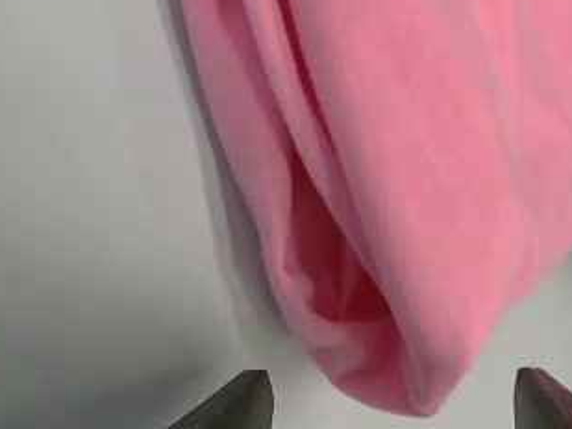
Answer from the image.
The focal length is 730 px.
Report the point-to-point distance between the surface at (515,269) and the surface at (421,363). Give it in meters. Roughly is fine. Return JSON.
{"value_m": 0.05}

From the camera, how far is the surface at (469,298)? Give it in meters. Roughly is fine. Return JSON.
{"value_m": 0.16}

Need depth of the surface at (298,23) from the camera. Give it in meters. Roughly is fine. Return JSON.
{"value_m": 0.16}

Does the gap between the lens and the surface at (428,248) exceed 0.09m? Return JSON.
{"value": true}

camera distance: the surface at (515,269) less than the surface at (156,357)? Return JSON.
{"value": false}

distance camera the surface at (382,400)
Give it in meters. Roughly is fine. Return JSON.
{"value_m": 0.16}

How far off is the surface at (421,363) from whoever took this picture? Give it in meters. Roughly is fine. Return JSON.
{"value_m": 0.16}

Let me check the distance from the surface at (156,357) to the surface at (428,248). Give it in meters. Roughly is fine. Return JSON.
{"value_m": 0.06}

